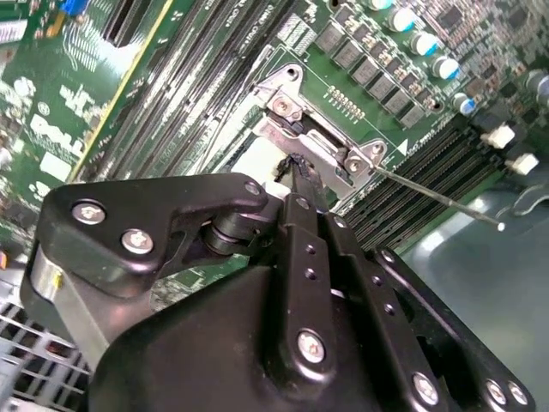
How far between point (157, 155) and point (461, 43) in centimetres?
14.9

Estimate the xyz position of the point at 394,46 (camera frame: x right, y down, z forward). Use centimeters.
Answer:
(5.2, -6.8, 14.6)

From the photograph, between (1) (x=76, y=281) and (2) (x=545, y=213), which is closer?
(1) (x=76, y=281)

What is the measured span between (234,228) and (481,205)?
0.15 m

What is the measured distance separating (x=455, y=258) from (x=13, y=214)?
25.1cm

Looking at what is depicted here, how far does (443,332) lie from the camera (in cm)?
9.9

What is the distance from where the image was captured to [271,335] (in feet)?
0.22

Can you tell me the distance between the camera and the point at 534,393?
0.12 metres

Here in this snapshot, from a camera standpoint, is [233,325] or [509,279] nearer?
[233,325]

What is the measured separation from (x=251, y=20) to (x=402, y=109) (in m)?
0.08

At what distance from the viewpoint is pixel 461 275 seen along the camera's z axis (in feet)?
0.57

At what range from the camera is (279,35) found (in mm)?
144

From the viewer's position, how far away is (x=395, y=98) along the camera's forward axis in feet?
0.49

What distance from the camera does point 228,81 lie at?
154 millimetres

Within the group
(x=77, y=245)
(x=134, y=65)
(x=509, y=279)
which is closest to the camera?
(x=77, y=245)

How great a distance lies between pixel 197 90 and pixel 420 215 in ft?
0.45

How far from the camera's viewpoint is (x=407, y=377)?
67 mm

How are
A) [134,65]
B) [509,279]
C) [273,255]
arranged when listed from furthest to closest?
[509,279], [134,65], [273,255]

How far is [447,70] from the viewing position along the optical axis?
142mm

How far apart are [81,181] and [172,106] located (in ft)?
0.20

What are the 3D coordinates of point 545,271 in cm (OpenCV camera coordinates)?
(11.4, 2.9, 14.1)

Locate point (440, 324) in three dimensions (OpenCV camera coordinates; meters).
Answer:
(0.050, 0.036, 0.100)

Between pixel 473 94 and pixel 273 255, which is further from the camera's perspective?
pixel 473 94
